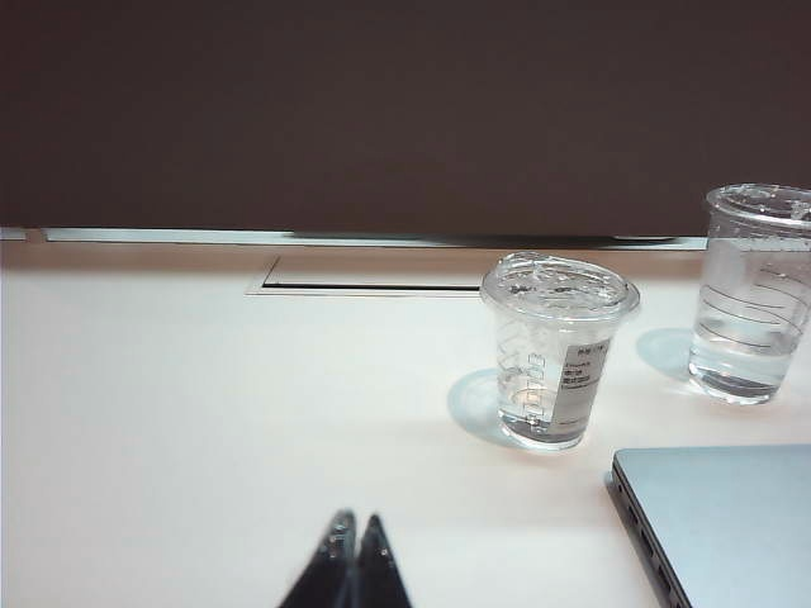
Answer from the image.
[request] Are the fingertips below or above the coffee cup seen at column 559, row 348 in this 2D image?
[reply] Below
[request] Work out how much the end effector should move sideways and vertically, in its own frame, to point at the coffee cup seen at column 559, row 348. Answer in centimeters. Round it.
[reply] Right by 9 centimeters, down by 11 centimeters
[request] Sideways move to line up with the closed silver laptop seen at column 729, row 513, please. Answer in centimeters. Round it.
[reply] Right by 17 centimeters
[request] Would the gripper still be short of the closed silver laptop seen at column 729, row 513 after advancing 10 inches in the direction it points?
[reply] No
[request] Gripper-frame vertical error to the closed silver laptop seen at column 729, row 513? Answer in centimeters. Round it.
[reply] Down by 16 centimeters
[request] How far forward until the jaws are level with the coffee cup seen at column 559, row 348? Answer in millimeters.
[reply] 220 millimeters
